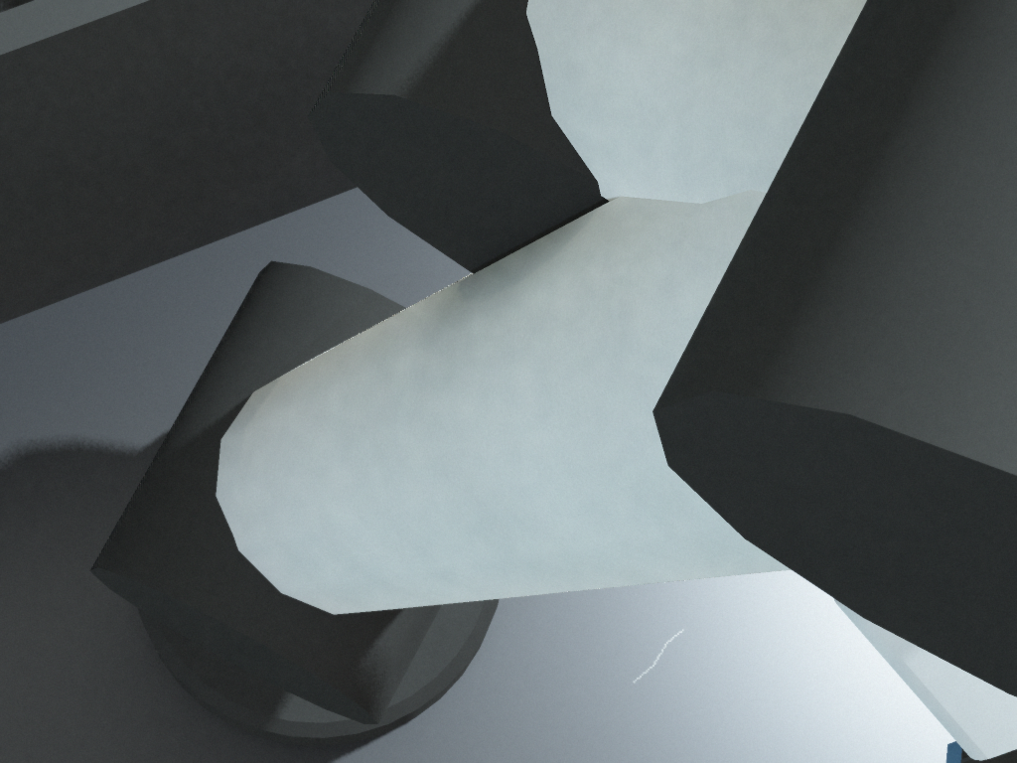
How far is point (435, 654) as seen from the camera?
2.609ft

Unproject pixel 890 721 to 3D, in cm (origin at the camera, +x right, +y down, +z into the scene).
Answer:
(11.8, 10.5, 83.5)

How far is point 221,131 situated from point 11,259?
80mm

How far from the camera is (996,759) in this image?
1.835 feet

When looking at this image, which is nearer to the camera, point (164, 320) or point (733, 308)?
point (733, 308)

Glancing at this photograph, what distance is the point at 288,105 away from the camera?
756 mm

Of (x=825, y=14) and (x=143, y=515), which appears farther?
(x=143, y=515)

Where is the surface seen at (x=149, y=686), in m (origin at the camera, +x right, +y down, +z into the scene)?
(-0.109, 0.093, 0.822)

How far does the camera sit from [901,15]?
0.274m

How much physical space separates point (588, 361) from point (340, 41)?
352 mm

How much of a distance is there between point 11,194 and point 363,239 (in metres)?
0.155

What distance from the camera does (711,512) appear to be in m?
0.372

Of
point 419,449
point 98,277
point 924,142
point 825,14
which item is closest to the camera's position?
point 924,142

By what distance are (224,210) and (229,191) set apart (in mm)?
17

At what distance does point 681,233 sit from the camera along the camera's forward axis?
355mm

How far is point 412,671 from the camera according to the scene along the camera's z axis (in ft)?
2.604

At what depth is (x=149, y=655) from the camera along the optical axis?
824 millimetres

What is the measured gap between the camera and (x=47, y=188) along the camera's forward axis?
73.9cm

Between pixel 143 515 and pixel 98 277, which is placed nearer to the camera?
pixel 143 515

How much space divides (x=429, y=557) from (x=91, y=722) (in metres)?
0.326

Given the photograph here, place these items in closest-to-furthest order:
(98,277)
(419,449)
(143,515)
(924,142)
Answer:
1. (924,142)
2. (419,449)
3. (143,515)
4. (98,277)

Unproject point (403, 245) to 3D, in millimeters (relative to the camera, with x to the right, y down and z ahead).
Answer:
(-33, -43, 858)

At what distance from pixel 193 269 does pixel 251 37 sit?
172mm
